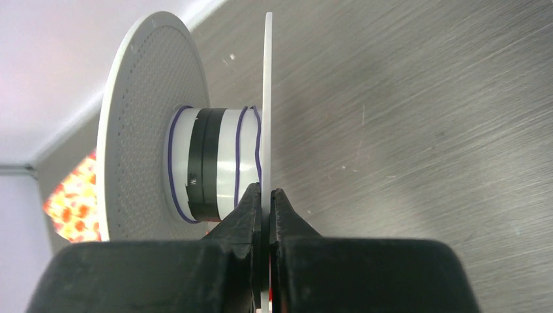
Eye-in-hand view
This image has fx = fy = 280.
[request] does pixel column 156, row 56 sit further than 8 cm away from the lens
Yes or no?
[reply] Yes
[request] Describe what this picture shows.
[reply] A black gripper holds the edge of a white spool-like object with two round discs and a white core with a black band and purple strands, above a grey floor with a blurry orange-and-white patterned item at the left.
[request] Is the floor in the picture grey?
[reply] Yes, it is grey.
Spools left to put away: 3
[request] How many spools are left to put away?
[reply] There are 3 spools left to put away.
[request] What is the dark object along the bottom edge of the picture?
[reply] It is the black gripper of the robot or hand-held tool.
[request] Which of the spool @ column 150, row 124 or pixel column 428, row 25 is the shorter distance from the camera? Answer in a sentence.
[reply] Of the spool @ column 150, row 124 and pixel column 428, row 25, the lower depth value goes to the spool @ column 150, row 124.
